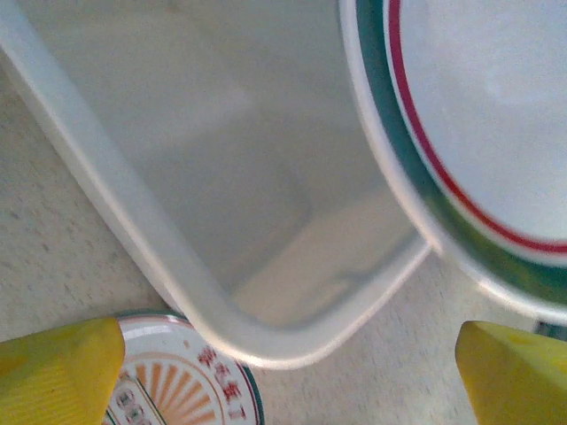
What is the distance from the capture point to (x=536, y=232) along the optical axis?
11.6 cm

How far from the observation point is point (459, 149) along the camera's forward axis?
118 mm

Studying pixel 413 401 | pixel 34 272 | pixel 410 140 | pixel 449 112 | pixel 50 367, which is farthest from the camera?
pixel 413 401

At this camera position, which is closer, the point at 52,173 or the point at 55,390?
the point at 55,390

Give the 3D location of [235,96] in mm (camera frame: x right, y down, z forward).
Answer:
(-51, -123, 365)

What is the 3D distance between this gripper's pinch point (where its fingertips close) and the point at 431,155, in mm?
69

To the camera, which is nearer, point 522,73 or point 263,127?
point 522,73

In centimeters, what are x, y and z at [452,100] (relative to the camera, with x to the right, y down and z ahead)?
(6.0, -4.0, 12.2)

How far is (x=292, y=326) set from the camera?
0.135 meters

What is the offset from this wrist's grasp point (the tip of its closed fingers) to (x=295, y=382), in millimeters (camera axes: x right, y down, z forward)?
(10, 120, 216)

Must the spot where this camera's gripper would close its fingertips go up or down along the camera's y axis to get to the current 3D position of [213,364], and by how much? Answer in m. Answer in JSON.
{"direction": "down", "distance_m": 0.091}

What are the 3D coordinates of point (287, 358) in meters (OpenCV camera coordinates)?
(0.001, 0.053, 0.124)

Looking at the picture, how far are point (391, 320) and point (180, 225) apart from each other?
9.76 inches

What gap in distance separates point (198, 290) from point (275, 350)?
3.5 cm

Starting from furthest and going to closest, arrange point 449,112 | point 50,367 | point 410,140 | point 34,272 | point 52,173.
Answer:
point 52,173 → point 34,272 → point 449,112 → point 410,140 → point 50,367

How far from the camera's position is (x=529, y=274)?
0.106 m

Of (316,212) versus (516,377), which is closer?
(516,377)

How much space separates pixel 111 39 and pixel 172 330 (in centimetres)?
26.9

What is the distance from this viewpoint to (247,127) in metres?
0.360

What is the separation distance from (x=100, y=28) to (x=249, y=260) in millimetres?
256

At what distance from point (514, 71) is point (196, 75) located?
0.947 ft

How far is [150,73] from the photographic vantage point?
319mm

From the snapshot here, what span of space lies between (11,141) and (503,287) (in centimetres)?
33.1

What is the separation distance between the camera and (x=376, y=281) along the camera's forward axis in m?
0.160

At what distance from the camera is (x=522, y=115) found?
0.135 m

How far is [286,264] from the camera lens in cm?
34.0

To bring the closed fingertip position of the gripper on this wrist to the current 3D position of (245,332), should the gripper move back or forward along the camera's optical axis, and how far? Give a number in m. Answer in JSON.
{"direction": "forward", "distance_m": 0.028}
